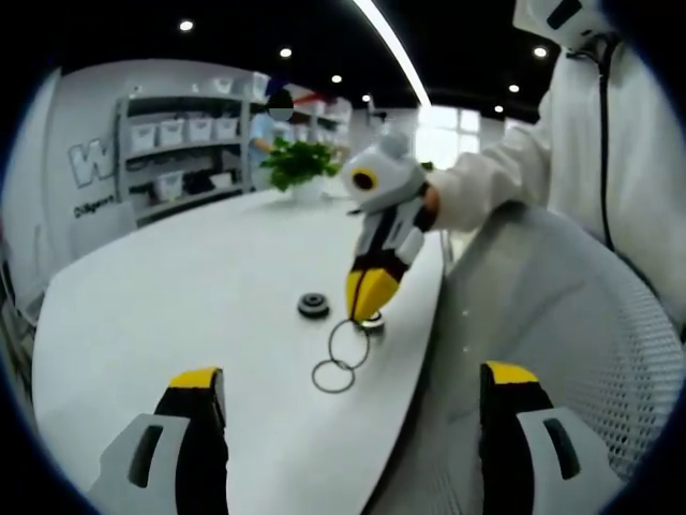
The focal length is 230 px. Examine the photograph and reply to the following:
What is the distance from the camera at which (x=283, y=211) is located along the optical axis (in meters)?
0.857

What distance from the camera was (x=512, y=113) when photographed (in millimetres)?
3267

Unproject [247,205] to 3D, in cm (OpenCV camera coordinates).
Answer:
(-48.8, -27.9, 100.3)

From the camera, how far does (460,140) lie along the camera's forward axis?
13.611 feet

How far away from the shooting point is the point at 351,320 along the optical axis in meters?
0.198

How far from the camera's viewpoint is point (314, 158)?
0.844m

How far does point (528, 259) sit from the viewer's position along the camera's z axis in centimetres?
19.7

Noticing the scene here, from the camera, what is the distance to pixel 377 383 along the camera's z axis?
0.681 ft

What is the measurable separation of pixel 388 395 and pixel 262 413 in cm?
12.2

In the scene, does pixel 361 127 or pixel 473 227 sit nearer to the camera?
pixel 473 227

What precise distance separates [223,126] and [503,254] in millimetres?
2567

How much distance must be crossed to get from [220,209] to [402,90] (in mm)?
4862

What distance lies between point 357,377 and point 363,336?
64mm

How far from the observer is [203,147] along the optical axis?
1.931 metres

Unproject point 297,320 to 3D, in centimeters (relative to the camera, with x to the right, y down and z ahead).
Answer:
(-6.8, 7.6, 29.4)

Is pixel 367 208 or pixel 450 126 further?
pixel 450 126

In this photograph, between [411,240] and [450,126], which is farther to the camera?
[450,126]

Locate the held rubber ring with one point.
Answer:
(351, 341)
